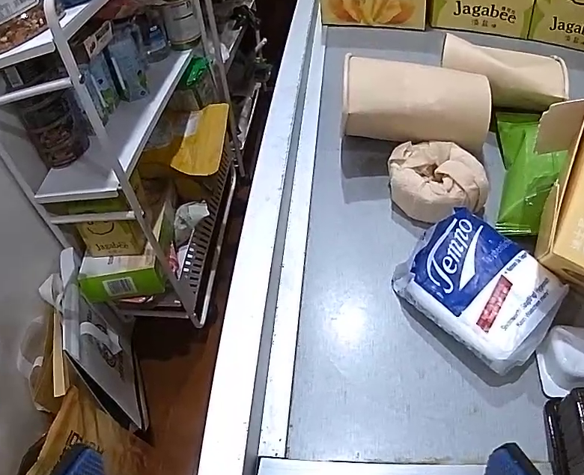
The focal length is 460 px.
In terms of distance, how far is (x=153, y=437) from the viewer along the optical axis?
875 millimetres

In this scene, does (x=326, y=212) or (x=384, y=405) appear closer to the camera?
(x=384, y=405)

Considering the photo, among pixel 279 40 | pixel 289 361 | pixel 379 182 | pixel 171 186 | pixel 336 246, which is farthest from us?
pixel 279 40

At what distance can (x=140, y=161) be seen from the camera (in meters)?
0.848

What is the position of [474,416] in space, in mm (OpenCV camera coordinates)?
(80, 75, 178)

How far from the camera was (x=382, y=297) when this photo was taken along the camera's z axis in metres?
0.223

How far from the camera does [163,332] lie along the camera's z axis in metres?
1.038

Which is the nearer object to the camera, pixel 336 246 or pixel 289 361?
pixel 289 361

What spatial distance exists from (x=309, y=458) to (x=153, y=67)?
885 mm

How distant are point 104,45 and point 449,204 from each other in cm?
66.5

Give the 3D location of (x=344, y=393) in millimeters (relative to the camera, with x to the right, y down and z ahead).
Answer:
(23, 68, 193)

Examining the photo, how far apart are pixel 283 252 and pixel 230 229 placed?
982 millimetres

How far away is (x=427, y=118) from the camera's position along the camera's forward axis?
0.828ft

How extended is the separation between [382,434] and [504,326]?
70mm

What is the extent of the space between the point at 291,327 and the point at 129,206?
1.736ft

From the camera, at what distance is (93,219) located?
2.295 ft

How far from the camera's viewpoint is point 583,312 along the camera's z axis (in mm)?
204

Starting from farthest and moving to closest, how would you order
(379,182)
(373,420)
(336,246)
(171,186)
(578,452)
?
(171,186), (379,182), (336,246), (373,420), (578,452)

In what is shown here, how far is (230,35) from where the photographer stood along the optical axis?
111.4 cm

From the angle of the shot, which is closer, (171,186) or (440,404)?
(440,404)

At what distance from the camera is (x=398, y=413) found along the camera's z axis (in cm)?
18.4

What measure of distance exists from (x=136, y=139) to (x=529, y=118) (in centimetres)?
60.3

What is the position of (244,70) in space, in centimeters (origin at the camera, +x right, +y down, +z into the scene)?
(-13.4, -49.0, 127.2)
